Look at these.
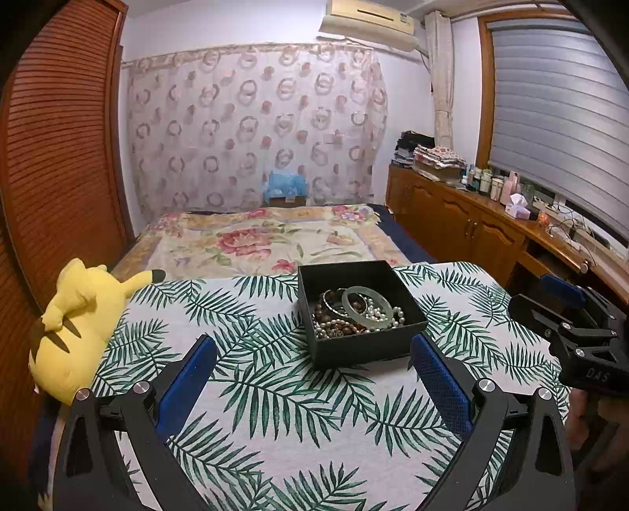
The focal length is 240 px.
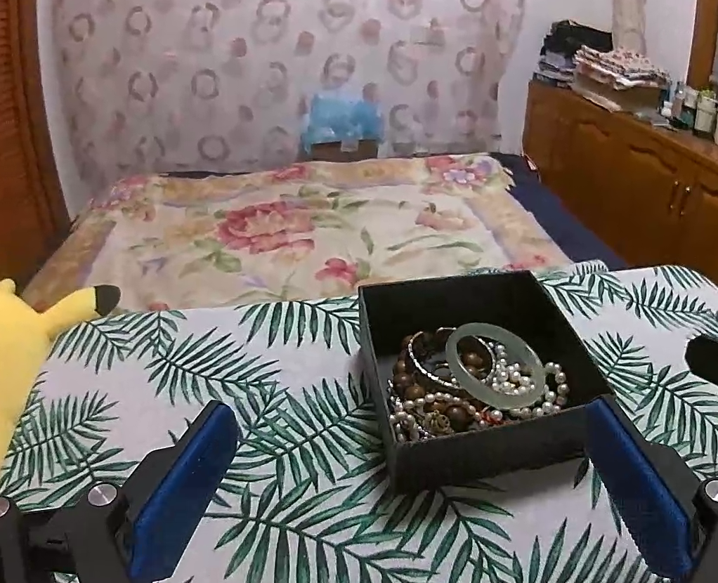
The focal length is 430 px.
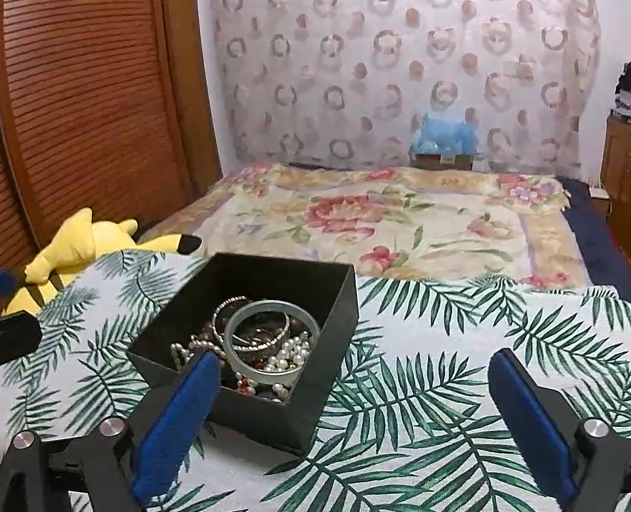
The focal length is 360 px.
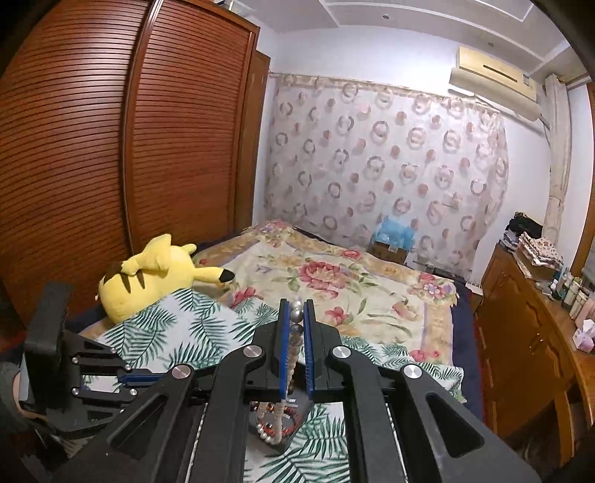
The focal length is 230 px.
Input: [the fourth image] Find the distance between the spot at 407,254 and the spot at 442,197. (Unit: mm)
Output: Roughly 585mm in a straight line.
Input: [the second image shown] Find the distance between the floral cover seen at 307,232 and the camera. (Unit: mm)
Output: I'd estimate 1072mm.
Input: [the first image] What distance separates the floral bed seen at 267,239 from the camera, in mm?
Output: Somewhere near 1139mm.
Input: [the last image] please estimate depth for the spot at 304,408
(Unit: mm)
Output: 298mm, roughly.
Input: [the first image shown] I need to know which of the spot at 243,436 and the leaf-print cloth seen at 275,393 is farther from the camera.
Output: The farther one is the leaf-print cloth seen at 275,393.
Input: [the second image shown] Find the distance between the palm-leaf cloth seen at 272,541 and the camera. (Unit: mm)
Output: That's 205mm.
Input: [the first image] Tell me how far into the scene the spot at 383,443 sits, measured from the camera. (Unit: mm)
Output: It's roughly 178mm from the lens.
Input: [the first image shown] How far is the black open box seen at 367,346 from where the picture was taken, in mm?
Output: I'd say 238mm.
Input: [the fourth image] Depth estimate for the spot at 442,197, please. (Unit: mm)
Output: That's 1625mm.
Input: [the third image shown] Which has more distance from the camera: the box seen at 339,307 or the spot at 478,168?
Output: That's the spot at 478,168.
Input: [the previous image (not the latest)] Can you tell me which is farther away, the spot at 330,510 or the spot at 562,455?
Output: The spot at 330,510 is the more distant one.
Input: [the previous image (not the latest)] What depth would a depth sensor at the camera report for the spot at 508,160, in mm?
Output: The depth is 1743mm.
